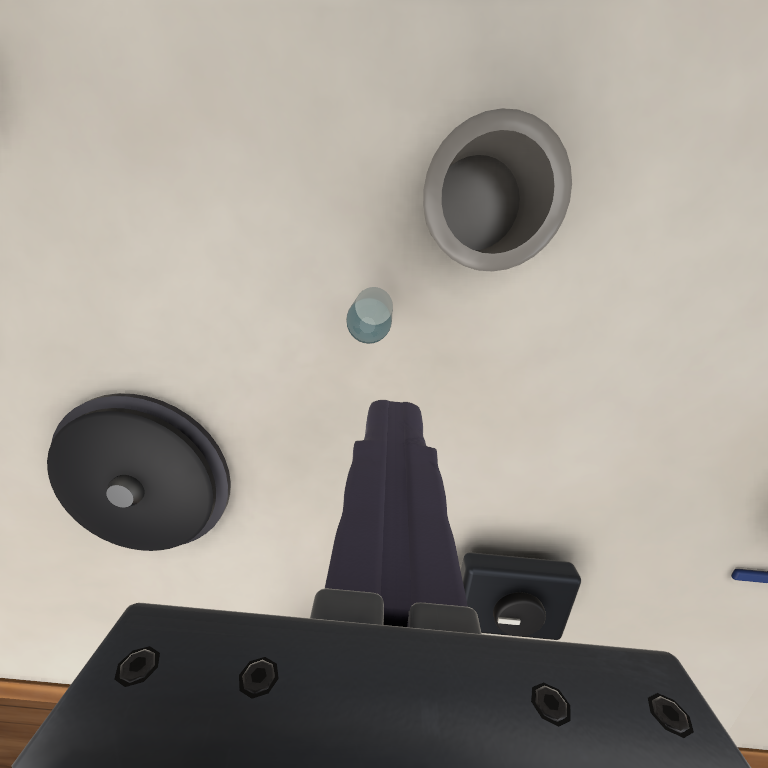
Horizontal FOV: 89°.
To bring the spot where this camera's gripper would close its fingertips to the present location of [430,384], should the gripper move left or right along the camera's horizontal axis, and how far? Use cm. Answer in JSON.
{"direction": "right", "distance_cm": 4.3}

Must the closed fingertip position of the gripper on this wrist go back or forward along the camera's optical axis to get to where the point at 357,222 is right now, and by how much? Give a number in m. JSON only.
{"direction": "forward", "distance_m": 0.178}

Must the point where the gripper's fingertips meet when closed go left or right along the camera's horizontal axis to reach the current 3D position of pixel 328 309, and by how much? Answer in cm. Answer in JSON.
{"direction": "left", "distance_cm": 5.8}

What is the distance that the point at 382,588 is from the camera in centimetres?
7.5

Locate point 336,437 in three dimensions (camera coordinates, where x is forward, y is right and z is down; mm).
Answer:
(422, -52, 58)

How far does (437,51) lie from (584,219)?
0.591 ft

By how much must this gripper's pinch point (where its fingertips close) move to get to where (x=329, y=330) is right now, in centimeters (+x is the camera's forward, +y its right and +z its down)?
(21.4, -5.8, -6.8)

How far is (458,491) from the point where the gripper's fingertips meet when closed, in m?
0.306

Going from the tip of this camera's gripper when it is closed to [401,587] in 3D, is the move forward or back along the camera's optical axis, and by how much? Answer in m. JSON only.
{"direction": "back", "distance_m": 0.091}

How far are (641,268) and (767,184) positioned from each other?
0.366 feet

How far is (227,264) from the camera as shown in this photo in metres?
0.362

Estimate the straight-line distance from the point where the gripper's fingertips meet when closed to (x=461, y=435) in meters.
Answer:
0.265

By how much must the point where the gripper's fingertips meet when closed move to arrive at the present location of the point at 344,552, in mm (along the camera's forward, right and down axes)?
(-85, -13, 21)

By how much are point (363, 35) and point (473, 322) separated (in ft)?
0.803

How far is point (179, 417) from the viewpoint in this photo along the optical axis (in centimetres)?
41.0

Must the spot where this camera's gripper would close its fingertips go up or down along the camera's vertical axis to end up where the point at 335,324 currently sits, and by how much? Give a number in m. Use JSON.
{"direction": "up", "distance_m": 0.073}

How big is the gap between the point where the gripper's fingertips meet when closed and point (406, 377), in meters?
0.230

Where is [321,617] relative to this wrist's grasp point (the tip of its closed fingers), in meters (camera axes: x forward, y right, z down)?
(-0.102, -0.015, 0.024)

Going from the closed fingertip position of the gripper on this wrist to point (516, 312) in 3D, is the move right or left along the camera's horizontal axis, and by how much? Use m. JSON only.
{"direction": "right", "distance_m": 0.122}

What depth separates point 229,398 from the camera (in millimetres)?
410
